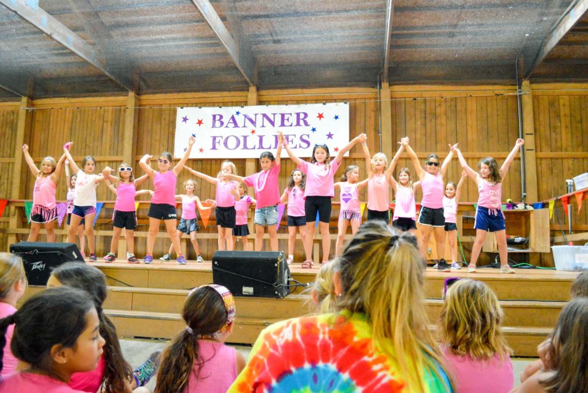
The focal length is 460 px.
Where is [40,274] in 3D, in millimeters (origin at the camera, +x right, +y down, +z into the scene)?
(-2791, 853, 5020)

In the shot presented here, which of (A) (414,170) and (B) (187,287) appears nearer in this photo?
(B) (187,287)

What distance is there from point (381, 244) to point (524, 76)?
30.9 feet

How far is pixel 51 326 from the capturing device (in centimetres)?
139

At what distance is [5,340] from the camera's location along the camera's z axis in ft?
5.27

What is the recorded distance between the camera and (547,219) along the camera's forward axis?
8.01 metres

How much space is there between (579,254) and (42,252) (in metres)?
6.58

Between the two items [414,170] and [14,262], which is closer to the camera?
[14,262]

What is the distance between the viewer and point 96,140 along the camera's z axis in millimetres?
10203

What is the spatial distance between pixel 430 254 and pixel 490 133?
9.79 feet

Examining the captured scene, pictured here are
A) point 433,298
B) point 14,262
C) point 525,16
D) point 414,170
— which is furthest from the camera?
point 414,170

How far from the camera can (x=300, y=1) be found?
24.3 ft

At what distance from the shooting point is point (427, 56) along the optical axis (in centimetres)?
910

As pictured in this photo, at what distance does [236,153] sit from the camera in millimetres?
9508

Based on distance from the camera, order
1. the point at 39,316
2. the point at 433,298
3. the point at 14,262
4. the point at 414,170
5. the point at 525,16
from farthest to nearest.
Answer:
the point at 414,170 > the point at 525,16 > the point at 433,298 > the point at 14,262 > the point at 39,316

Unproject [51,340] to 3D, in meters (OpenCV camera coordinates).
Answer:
(-0.73, 0.44, 1.38)

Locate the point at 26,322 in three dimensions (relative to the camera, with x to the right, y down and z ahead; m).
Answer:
(-0.81, 0.38, 1.38)

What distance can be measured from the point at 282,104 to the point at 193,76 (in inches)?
85.4

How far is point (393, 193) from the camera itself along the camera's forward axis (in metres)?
8.95

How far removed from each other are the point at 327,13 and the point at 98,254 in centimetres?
670

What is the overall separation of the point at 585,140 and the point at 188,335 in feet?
30.6

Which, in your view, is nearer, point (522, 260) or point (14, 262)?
point (14, 262)

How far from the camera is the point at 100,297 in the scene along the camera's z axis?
235 cm
